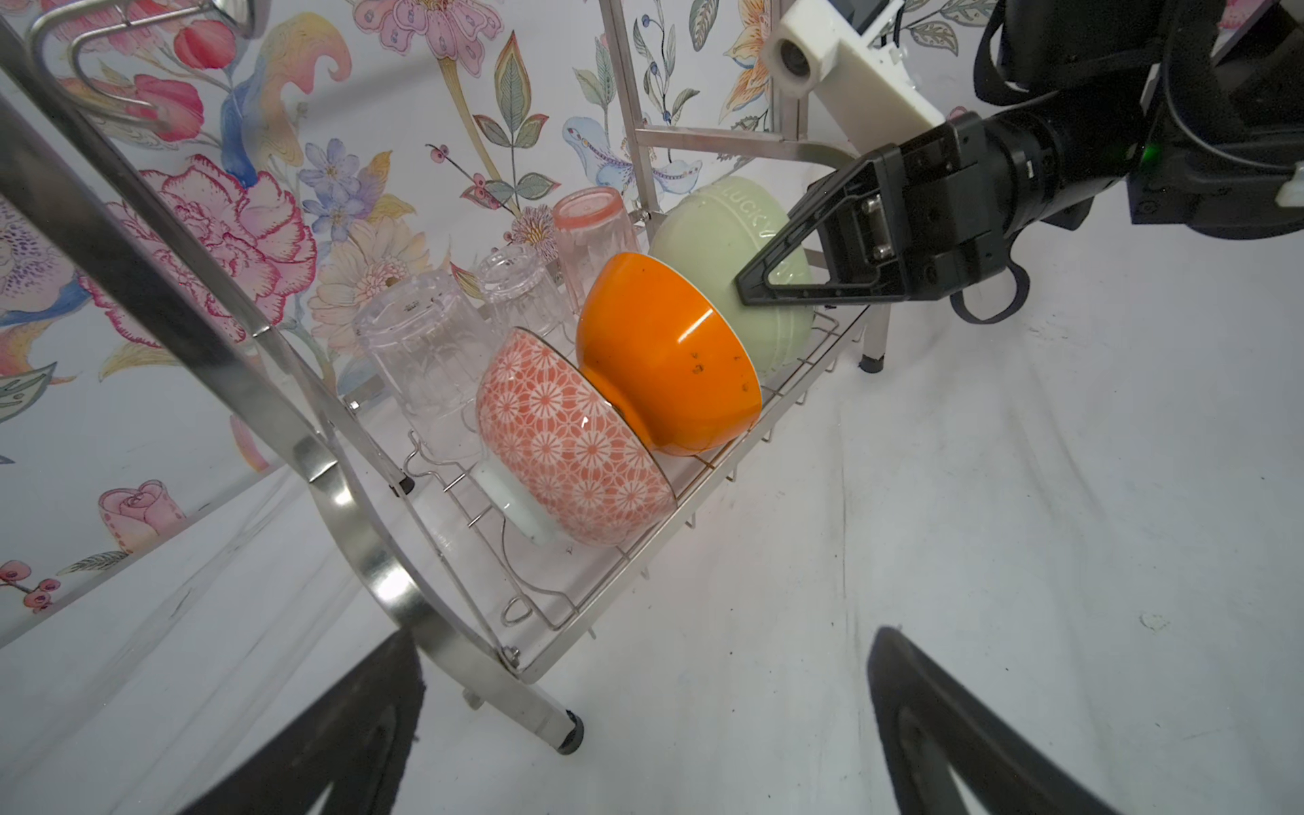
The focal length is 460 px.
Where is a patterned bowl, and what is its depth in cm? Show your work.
Pixel: (554, 431)
Endpoints: (490, 362), (644, 530)
Size in the image = √((644 − 490)² + (530 − 362)²) = 228 px
Real size ≈ 9.8 cm
Depth = focal length × real size / size in the image = 460 × 9.8 / 228 = 19.8 cm
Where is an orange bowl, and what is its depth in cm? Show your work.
Pixel: (659, 349)
Endpoints: (596, 282), (735, 436)
Size in the image = √((735 − 596)² + (436 − 282)²) = 207 px
Real size ≈ 10.1 cm
Depth = focal length × real size / size in the image = 460 × 10.1 / 207 = 22.4 cm
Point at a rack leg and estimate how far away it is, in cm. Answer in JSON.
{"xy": [871, 337], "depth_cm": 33.6}
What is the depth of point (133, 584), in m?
0.358
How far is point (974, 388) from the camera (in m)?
0.320
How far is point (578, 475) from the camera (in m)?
0.184
